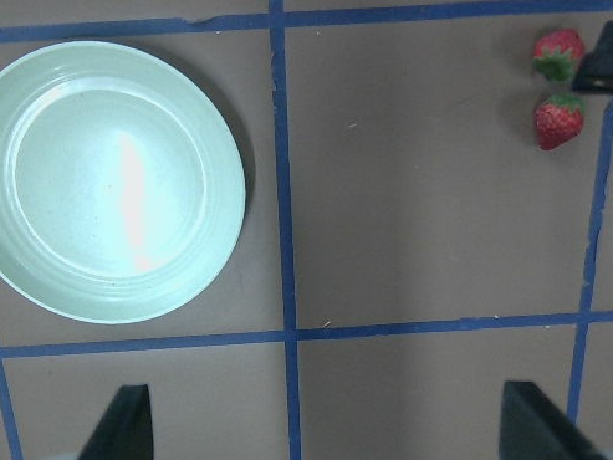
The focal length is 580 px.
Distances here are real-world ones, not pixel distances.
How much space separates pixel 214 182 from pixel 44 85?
0.13 meters

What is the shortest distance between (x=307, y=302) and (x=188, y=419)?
0.14 meters

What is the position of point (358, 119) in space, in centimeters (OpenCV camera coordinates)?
(3.7, -7.8, 42.1)

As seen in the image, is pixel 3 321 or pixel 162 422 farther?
pixel 162 422

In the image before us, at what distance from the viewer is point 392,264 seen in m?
0.45

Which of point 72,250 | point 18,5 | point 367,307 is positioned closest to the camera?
point 18,5

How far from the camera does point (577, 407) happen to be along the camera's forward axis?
501 millimetres

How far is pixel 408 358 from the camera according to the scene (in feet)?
1.56

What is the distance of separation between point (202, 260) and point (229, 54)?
147 mm

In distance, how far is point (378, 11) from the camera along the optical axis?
40.2 centimetres

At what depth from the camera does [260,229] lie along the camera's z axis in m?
0.44

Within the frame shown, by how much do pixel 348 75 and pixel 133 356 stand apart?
0.27 m

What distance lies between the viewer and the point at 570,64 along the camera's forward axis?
39.2 centimetres

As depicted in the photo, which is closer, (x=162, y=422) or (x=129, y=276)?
(x=129, y=276)

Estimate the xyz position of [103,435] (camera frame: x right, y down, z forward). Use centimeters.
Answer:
(-4.1, 4.2, 11.5)

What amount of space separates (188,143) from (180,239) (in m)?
0.07

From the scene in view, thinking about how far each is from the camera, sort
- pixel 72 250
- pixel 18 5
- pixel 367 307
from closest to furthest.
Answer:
pixel 18 5 < pixel 72 250 < pixel 367 307

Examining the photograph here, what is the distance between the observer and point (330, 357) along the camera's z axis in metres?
0.47

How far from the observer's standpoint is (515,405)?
13.6 centimetres

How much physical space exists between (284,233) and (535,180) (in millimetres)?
192

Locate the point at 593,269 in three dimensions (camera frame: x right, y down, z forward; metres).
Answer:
(0.226, 0.031, 0.466)

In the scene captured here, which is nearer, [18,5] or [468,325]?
[18,5]

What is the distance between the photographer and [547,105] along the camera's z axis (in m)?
0.41
